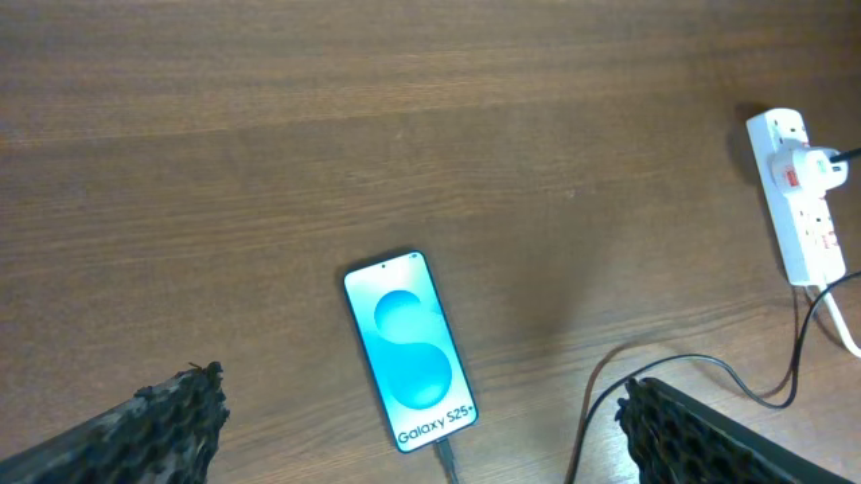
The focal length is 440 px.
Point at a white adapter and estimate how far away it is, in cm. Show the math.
Location: (799, 172)
Opposite edges: (786, 109), (833, 280)
Apparent size = sqrt((833 - 786)^2 + (280 - 109)^2) = 177 px
True size: about 20.5 cm
Depth = focal length * true size / apparent size = 440 * 20.5 / 177 = 51.0 cm
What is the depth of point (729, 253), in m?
0.490
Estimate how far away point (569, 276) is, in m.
0.432
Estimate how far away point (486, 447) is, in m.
0.384
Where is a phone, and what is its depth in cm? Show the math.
Location: (405, 334)
Opposite edges: (381, 261), (439, 437)
Apparent size = sqrt((439 - 381)^2 + (437 - 261)^2) = 185 px
True size: about 15.7 cm
Depth = focal length * true size / apparent size = 440 * 15.7 / 185 = 37.3 cm
